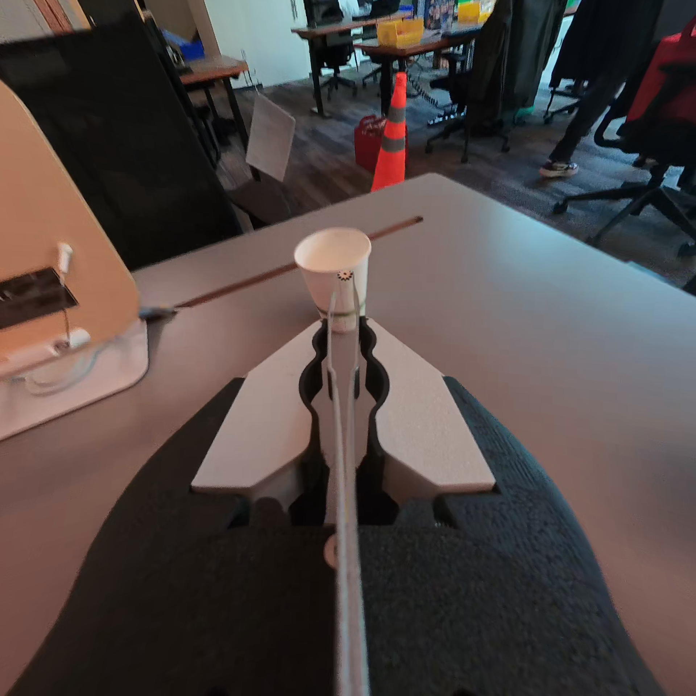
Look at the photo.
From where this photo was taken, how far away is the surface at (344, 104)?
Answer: 397.5 cm
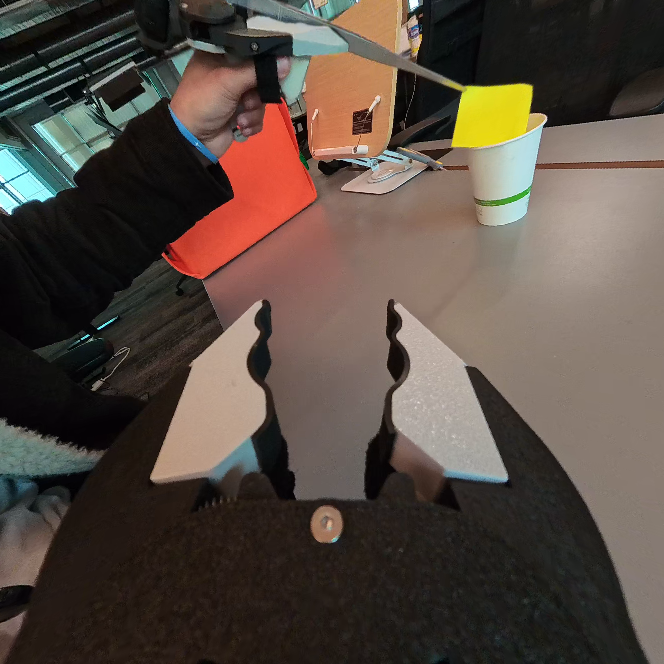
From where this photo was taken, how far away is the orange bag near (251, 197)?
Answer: 69.8 cm
